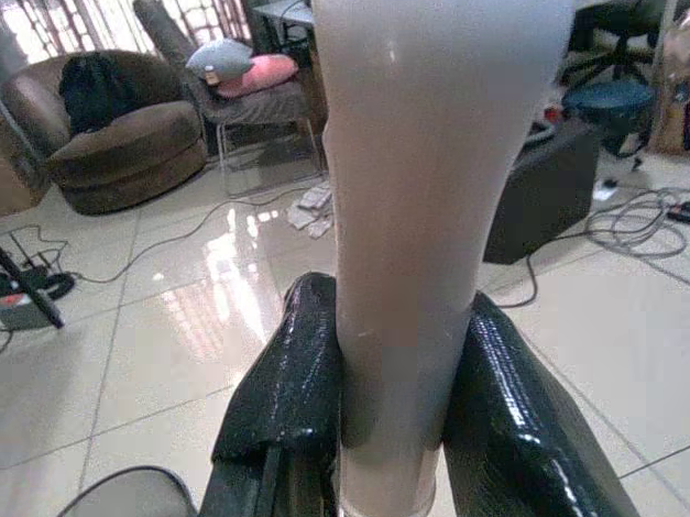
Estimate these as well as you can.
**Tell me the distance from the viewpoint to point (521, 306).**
43.2 in

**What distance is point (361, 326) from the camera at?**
2.5 in

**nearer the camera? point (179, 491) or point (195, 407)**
Point (179, 491)

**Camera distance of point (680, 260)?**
43.6 in

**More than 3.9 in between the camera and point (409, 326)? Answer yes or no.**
No

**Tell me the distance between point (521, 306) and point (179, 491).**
32.9 in

